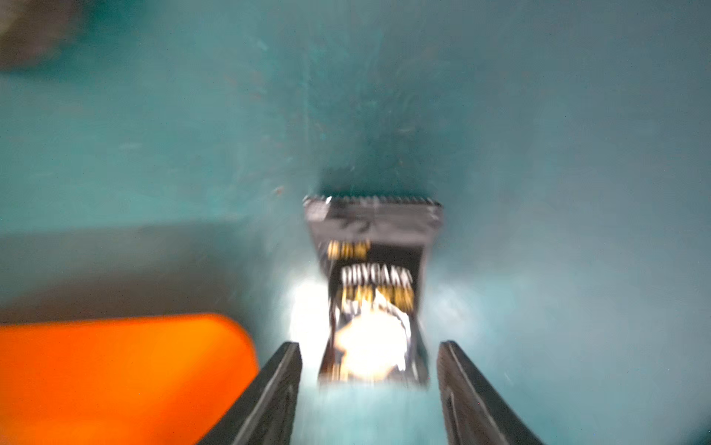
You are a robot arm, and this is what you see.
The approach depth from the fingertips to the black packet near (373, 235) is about 22 mm.
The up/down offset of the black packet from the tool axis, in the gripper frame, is 40 mm up.
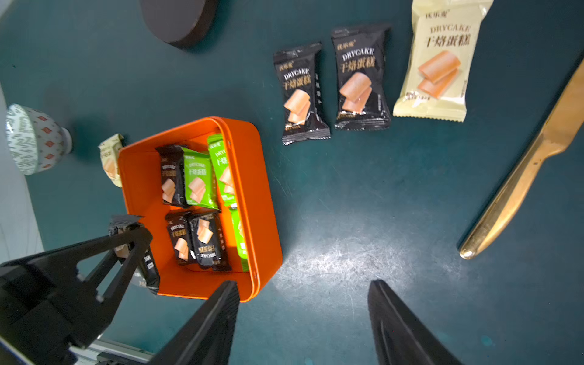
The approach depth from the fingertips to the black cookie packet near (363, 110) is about 134 mm.
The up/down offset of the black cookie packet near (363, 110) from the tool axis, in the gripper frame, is 57 mm up.
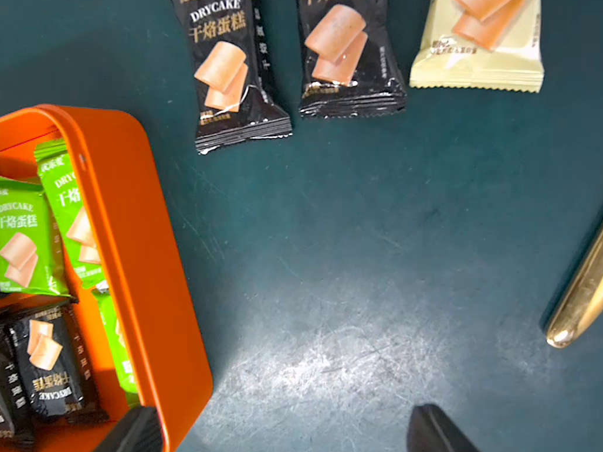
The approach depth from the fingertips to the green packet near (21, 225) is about 159 mm.
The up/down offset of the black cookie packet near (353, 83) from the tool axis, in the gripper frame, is 55 mm up.
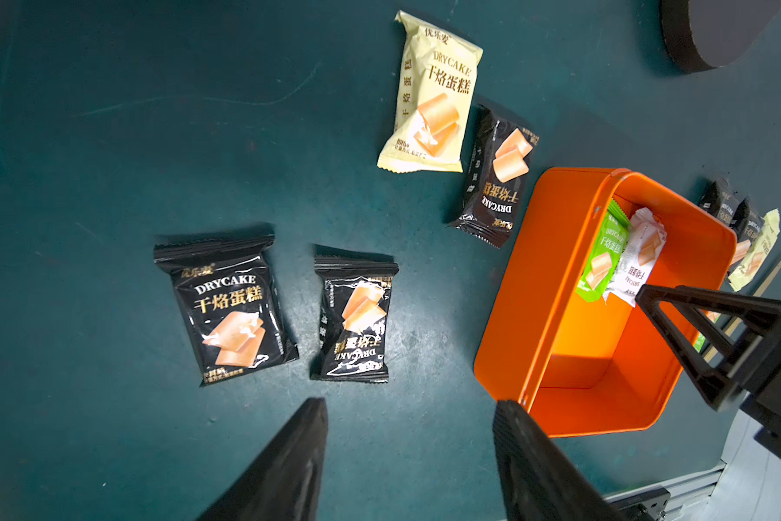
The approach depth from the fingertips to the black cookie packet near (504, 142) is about 137 mm.
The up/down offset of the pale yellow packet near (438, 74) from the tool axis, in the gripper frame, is 98 mm up.
